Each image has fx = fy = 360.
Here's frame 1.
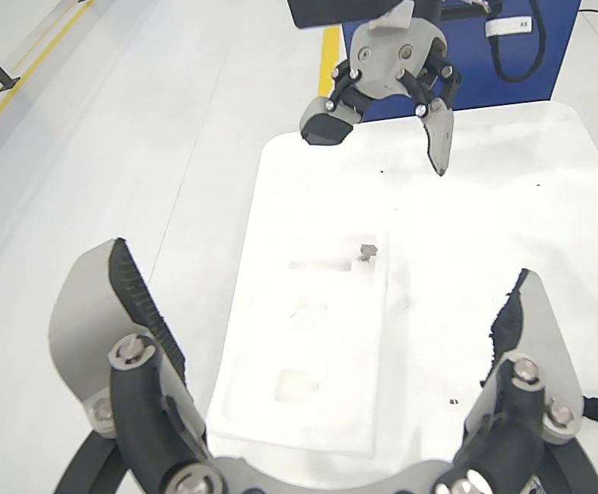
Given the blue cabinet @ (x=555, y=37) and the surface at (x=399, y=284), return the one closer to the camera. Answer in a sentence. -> Of the blue cabinet @ (x=555, y=37) and the surface at (x=399, y=284), the lower depth value goes to the surface at (x=399, y=284).
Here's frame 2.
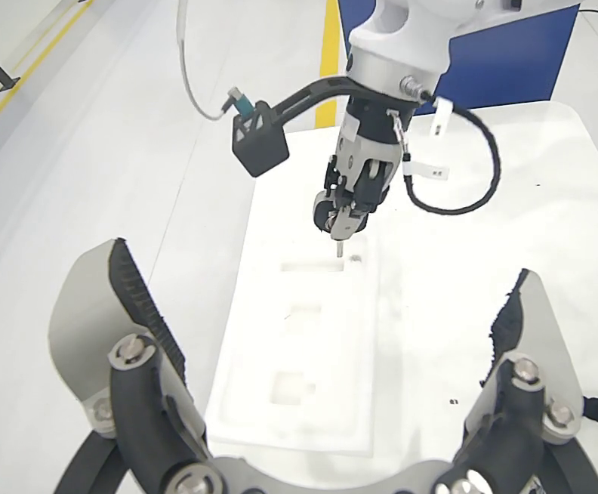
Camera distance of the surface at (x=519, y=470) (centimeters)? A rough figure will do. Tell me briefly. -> The surface at (x=519, y=470) is at a depth of 6 cm.
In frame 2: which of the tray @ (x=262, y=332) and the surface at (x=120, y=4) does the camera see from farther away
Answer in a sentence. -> As for the tray @ (x=262, y=332) and the surface at (x=120, y=4), the farther away is the surface at (x=120, y=4).
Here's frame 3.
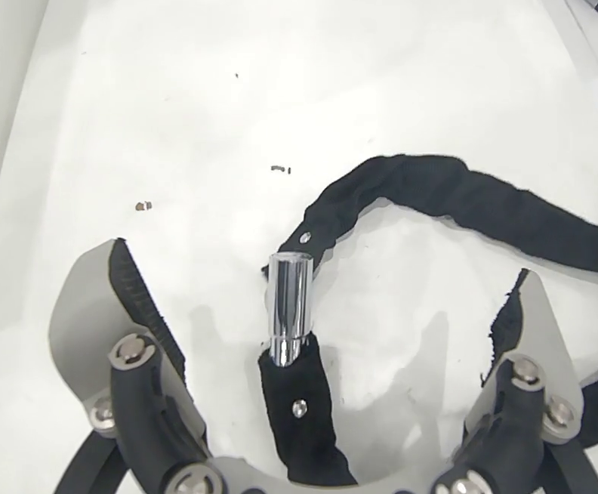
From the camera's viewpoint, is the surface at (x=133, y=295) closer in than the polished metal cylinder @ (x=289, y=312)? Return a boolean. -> true
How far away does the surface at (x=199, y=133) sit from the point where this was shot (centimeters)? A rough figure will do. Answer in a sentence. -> The range from the camera to the surface at (x=199, y=133) is 23 cm.
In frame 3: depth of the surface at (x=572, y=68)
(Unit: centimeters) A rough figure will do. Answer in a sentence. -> The z-distance from the camera to the surface at (x=572, y=68) is 22 cm.
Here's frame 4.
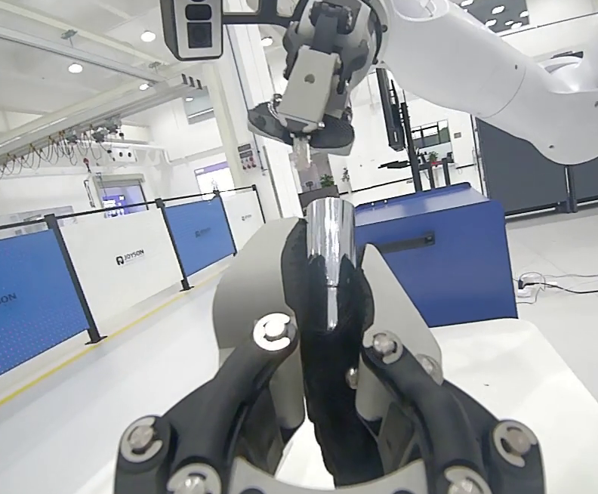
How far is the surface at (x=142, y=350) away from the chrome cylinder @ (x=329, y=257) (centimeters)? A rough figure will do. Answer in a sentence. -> The Euclidean distance from the surface at (x=142, y=350) to the chrome cylinder @ (x=329, y=257) measures 307 cm.
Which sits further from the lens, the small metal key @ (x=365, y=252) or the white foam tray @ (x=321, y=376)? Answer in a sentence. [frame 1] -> Comparing how far the white foam tray @ (x=321, y=376) and the small metal key @ (x=365, y=252) are from the camera, the farther is the small metal key.
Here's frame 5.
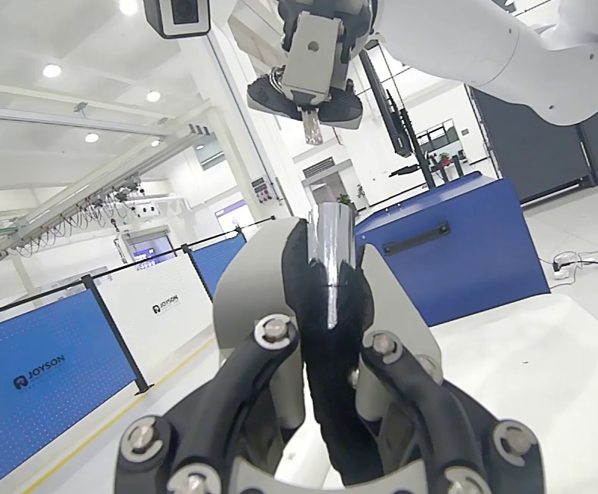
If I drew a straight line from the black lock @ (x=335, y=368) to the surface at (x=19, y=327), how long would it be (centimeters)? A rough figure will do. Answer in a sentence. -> The distance of the black lock @ (x=335, y=368) from the surface at (x=19, y=327) is about 340 cm.
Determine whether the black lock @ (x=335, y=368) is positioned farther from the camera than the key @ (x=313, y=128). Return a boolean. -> false
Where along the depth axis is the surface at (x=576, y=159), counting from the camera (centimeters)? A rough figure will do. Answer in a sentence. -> From the look of it, the surface at (x=576, y=159) is 332 cm from the camera.
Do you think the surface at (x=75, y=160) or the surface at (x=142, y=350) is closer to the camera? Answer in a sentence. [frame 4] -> Comparing how far the surface at (x=75, y=160) and the surface at (x=142, y=350) are from the camera, the nearer is the surface at (x=142, y=350).
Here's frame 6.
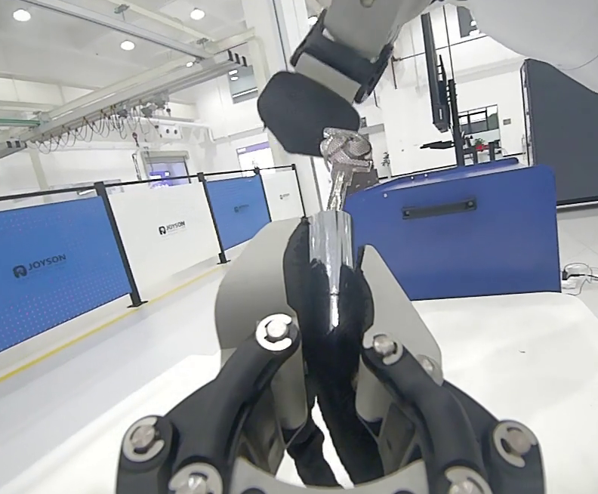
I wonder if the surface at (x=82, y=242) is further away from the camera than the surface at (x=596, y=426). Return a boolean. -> true
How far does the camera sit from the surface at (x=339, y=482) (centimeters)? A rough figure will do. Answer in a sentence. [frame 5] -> Looking through the camera, the surface at (x=339, y=482) is about 39 cm away.
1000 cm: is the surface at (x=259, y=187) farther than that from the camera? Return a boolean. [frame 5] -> false
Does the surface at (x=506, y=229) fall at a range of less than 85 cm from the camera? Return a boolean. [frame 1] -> true
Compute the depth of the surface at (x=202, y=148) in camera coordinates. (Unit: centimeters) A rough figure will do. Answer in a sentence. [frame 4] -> The estimated depth of the surface at (x=202, y=148) from the camera is 669 cm.
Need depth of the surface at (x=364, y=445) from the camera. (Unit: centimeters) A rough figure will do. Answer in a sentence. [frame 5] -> The distance between the lens and the surface at (x=364, y=445) is 10 cm.
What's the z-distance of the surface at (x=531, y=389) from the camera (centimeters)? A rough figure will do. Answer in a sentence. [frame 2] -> The distance from the camera to the surface at (x=531, y=389) is 8 cm.
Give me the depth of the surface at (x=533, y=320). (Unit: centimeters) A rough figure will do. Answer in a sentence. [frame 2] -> Relative to the camera, the surface at (x=533, y=320) sits at a depth of 10 cm.
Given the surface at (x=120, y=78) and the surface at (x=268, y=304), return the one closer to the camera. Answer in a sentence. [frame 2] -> When the surface at (x=120, y=78) and the surface at (x=268, y=304) are compared by distance to the camera, the closer is the surface at (x=268, y=304).
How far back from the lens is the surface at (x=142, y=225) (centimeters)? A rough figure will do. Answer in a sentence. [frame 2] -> From where the picture was taken, the surface at (x=142, y=225) is about 161 cm away.
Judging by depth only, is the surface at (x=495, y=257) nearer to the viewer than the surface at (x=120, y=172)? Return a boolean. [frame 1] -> true
